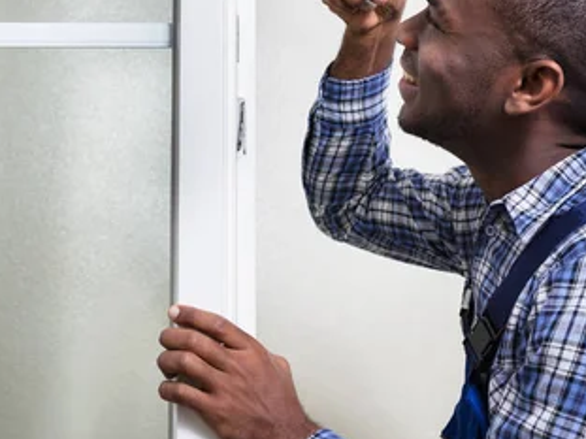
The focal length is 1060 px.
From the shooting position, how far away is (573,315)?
2.53 feet

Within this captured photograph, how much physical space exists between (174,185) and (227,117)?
2.8 inches

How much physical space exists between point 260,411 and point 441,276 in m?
0.64

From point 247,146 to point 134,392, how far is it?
231 millimetres

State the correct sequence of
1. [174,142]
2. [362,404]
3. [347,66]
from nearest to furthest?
[174,142], [347,66], [362,404]

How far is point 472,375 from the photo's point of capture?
0.94 metres

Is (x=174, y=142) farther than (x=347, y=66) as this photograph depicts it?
No

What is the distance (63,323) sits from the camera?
0.91 m

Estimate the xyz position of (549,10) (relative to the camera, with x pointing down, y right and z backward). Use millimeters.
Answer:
(-179, 219, -885)

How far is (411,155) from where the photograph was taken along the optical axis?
1.43 meters

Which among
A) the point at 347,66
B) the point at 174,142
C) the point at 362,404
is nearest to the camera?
the point at 174,142

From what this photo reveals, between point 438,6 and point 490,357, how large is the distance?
316 mm

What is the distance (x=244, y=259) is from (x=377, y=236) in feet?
0.91

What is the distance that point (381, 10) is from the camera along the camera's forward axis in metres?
1.02

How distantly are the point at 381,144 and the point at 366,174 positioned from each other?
37 millimetres

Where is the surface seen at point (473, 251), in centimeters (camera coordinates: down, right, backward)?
(3, 19, -109)

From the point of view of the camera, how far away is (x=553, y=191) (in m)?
0.91

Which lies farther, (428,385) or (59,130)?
(428,385)

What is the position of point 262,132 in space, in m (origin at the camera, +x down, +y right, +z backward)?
(-0.12, -0.04, -1.43)

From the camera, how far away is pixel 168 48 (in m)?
0.88

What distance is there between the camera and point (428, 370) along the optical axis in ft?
4.71

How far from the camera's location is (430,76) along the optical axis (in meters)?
0.94
